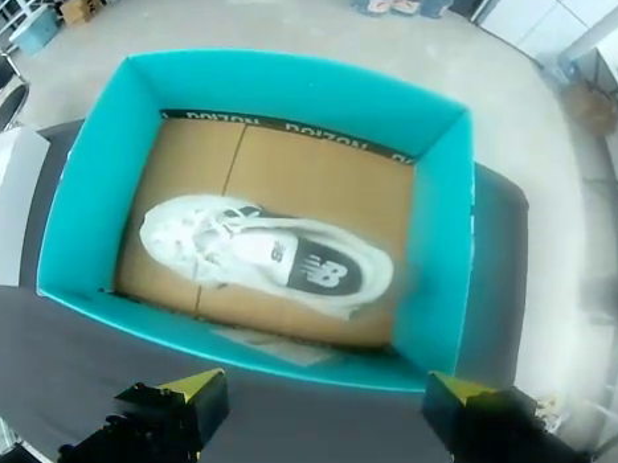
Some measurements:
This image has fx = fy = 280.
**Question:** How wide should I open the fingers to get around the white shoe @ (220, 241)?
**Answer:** 7 cm

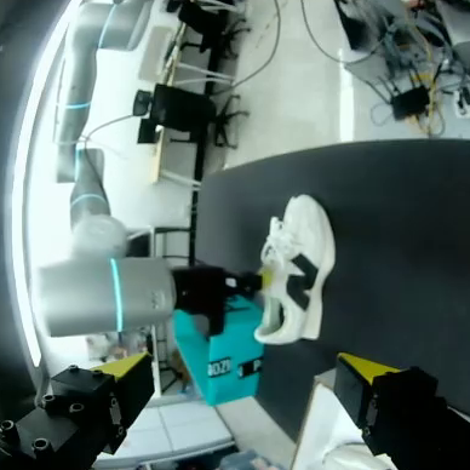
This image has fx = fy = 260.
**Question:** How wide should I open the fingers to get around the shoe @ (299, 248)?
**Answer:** 12 cm

